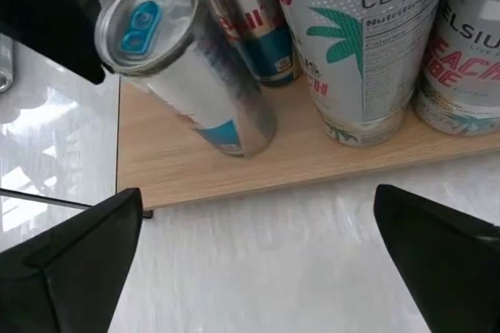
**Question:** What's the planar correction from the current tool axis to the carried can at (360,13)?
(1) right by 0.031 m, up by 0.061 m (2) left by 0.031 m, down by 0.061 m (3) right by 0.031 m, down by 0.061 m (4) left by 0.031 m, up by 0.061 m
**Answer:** 1

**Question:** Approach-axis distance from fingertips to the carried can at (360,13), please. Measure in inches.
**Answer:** 0.5 in

